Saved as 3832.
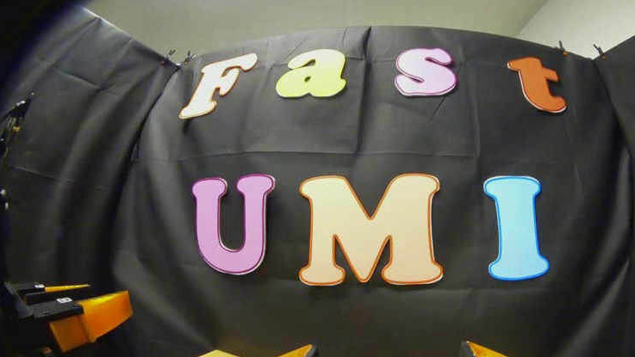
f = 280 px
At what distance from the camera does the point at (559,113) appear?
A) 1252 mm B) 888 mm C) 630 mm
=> C)
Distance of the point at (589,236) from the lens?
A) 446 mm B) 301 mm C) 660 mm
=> A)
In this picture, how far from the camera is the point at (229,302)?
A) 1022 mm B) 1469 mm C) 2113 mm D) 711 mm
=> D)
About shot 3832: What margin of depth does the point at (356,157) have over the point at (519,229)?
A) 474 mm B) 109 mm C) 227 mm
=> C)
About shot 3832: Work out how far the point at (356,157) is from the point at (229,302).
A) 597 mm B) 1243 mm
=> A)
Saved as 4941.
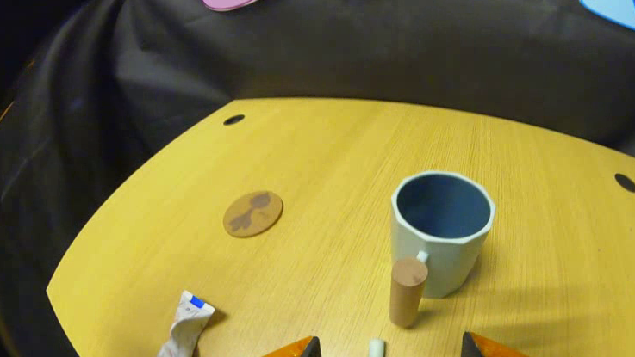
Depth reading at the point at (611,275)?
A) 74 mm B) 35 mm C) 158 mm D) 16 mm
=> C)
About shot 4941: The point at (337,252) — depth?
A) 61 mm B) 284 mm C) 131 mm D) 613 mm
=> B)
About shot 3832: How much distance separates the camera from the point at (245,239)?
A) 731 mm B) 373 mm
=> A)
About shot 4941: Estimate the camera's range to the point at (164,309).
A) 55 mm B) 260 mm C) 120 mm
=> B)
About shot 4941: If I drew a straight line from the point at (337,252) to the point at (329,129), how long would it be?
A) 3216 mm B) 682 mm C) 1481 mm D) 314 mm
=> D)
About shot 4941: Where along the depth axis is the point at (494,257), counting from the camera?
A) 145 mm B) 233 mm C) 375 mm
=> B)
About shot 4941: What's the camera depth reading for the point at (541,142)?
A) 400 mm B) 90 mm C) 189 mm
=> A)
